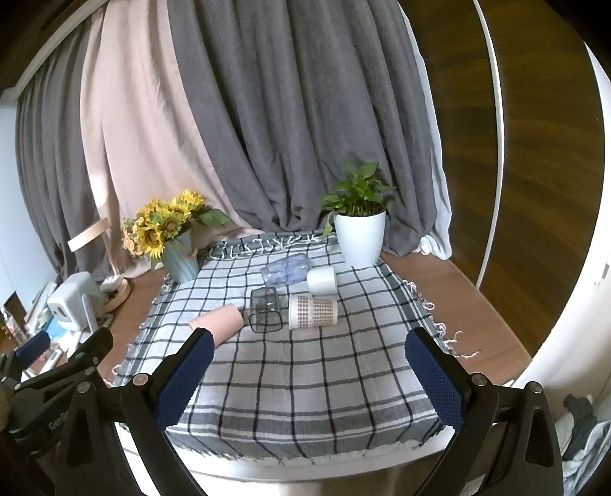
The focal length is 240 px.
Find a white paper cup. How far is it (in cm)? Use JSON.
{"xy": [308, 312], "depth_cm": 43.5}
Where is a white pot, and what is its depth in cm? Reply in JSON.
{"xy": [359, 235], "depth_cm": 57.1}
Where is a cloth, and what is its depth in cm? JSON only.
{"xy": [293, 88], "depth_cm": 49.0}
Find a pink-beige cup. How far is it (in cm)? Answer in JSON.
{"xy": [223, 321], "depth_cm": 44.1}
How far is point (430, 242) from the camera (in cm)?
63.6
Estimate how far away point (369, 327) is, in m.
0.444
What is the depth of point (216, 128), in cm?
55.9
